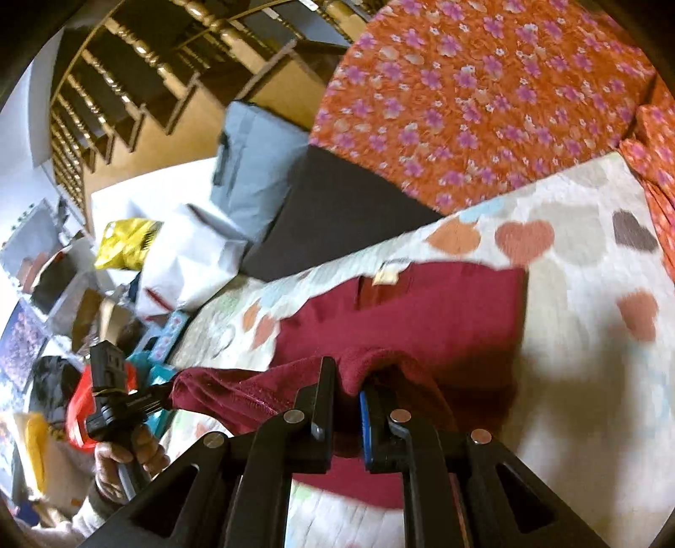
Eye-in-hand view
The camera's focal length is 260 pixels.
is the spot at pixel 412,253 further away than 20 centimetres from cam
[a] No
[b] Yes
b

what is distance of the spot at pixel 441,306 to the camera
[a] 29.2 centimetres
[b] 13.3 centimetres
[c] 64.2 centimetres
a

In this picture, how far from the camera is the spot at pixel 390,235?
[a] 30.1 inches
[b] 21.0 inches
b

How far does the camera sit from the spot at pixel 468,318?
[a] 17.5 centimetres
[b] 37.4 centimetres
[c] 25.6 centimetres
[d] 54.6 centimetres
c

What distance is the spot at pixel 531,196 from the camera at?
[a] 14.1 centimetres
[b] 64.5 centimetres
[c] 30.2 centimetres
c

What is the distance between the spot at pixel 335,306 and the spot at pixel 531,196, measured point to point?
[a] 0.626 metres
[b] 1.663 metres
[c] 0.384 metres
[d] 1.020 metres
c

